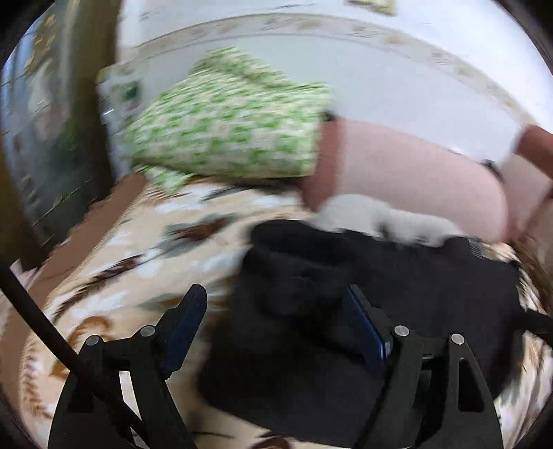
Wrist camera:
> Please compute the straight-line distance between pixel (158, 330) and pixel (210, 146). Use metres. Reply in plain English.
Measured point to point, pixel (158, 330) and pixel (210, 146) are 0.412 m apart.
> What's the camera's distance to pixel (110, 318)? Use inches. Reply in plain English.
Pixel (110, 318) appears at a camera distance of 8.2 in.
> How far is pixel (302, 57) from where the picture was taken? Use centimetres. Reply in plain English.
The camera sees pixel (302, 57) at a depth of 52.4 cm.
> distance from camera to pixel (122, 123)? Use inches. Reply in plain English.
From the lens, pixel (122, 123) is about 22.8 in away.
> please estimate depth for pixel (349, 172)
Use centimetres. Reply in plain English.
The range from the camera to pixel (349, 172) is 46.2 cm.
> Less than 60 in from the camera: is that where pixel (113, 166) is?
yes
